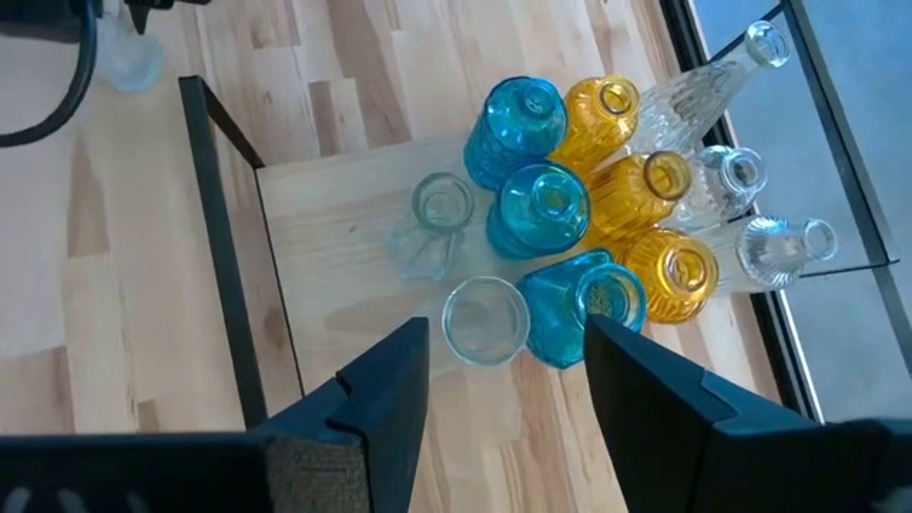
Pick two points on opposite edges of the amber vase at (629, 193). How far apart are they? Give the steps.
True span ≈ 5.3 cm
Opposite edges: (610, 166), (652, 225)
Span in the image = sqrt((652 - 610)^2 + (225 - 166)^2) = 72 px
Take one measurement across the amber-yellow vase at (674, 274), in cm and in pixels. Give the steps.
True span ≈ 6.7 cm
Opposite edges: (651, 230), (695, 315)
Span in the image = sqrt((695 - 651)^2 + (315 - 230)^2) = 96 px
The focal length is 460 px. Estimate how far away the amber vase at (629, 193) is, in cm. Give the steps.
Depth = focal length * true span / span in the image = 460 * 5.3 / 72 = 33.9 cm
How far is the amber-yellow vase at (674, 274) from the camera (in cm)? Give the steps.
Depth = focal length * true span / span in the image = 460 * 6.7 / 96 = 32.1 cm
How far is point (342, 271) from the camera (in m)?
0.37
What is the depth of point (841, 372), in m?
1.48
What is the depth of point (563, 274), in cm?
29.2
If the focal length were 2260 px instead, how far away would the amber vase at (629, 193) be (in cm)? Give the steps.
Depth = focal length * true span / span in the image = 2260 * 5.3 / 72 = 166.4 cm
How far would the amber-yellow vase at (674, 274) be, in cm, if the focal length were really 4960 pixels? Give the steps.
Depth = focal length * true span / span in the image = 4960 * 6.7 / 96 = 346.2 cm
